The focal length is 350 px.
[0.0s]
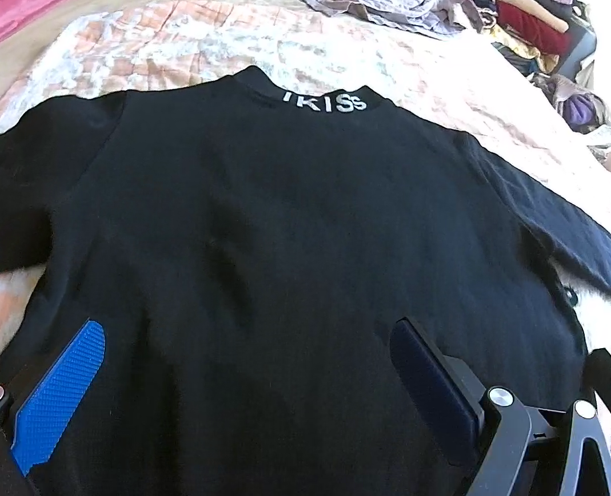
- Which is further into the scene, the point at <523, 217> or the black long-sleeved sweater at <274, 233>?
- the point at <523, 217>
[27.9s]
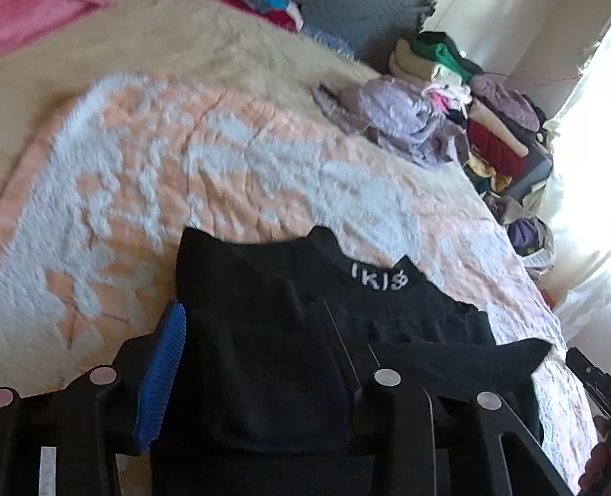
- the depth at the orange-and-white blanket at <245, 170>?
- 0.385 metres
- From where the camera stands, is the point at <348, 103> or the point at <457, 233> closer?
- the point at <457, 233>
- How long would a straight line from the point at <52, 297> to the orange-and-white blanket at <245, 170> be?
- 0.258 metres
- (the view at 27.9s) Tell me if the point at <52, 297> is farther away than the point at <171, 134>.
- no
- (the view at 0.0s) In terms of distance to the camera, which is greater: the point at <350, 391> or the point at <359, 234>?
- the point at <359, 234>
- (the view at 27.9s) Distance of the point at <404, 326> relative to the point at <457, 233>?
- 0.382 metres
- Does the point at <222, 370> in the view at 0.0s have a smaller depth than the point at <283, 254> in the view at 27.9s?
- yes
